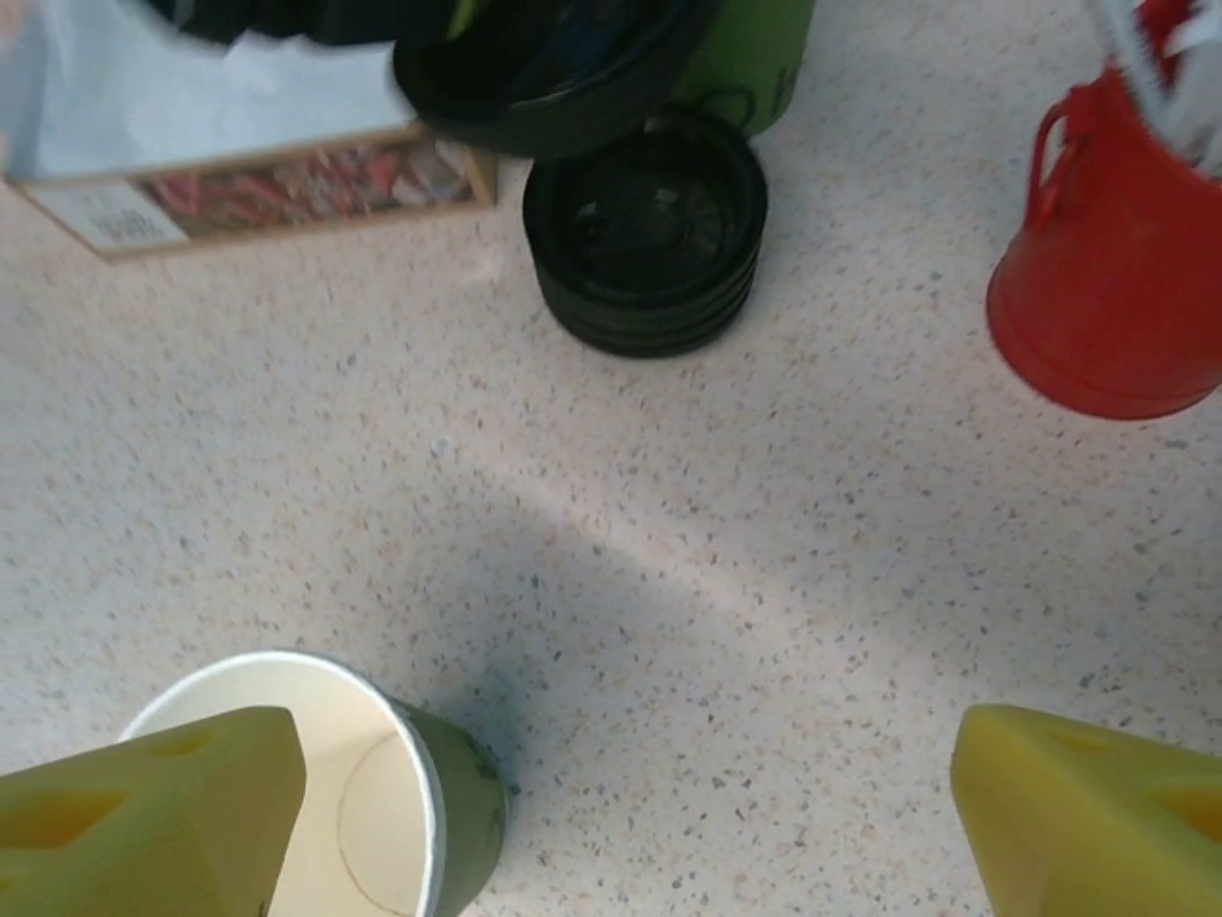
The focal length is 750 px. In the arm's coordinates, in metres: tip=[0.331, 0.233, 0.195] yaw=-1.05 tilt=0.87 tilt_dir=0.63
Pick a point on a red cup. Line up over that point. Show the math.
Red cup: at (1104, 291)
Going straight down, the gripper lands at: (694, 771)
Gap right in the picture ≈ 0.138 m
Gap up in the picture ≈ 0.134 m
Picture right, in the arm's axes = (cos(yaw), sin(yaw)) = (cos(-1.05), sin(-1.05)) = (0.498, -0.867)
Picture up, in the arm's axes = (-sin(yaw), cos(yaw)) = (0.867, 0.498)
Move = gap right * picture right + gap up * picture up = 0.138 * (0.498, -0.867) + 0.134 * (0.867, 0.498) = (0.185, -0.053) m
Target = tip + move = (0.331, 0.233) + (0.185, -0.053) = (0.516, 0.180) m
Length of the move = sqrt(0.185^2 + (-0.053)^2) = 0.192 m
Lined up before the move (within 0.02 m)? 0.192 >= 0.02, so no
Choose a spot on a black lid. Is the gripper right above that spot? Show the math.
Black lid: at (646, 224)
Going straight down, the gripper lands at: (694, 771)
Gap right in the picture ≈ -0.006 m
Gap up in the picture ≈ 0.195 m
Picture right, in the arm's axes = (cos(yaw), sin(yaw)) = (cos(-1.05), sin(-1.05)) = (0.498, -0.867)
Picture up, in the arm's axes = (-sin(yaw), cos(yaw)) = (0.867, 0.498)
Move = gap right * picture right + gap up * picture up = -0.006 * (0.498, -0.867) + 0.195 * (0.867, 0.498) = (0.166, 0.102) m
Target = tip + move = (0.331, 0.233) + (0.166, 0.102) = (0.497, 0.335) m
Length of the move = sqrt(0.166^2 + 0.102^2) = 0.195 m
Lined up (within 0.02 m)? 0.195 >= 0.02, so no
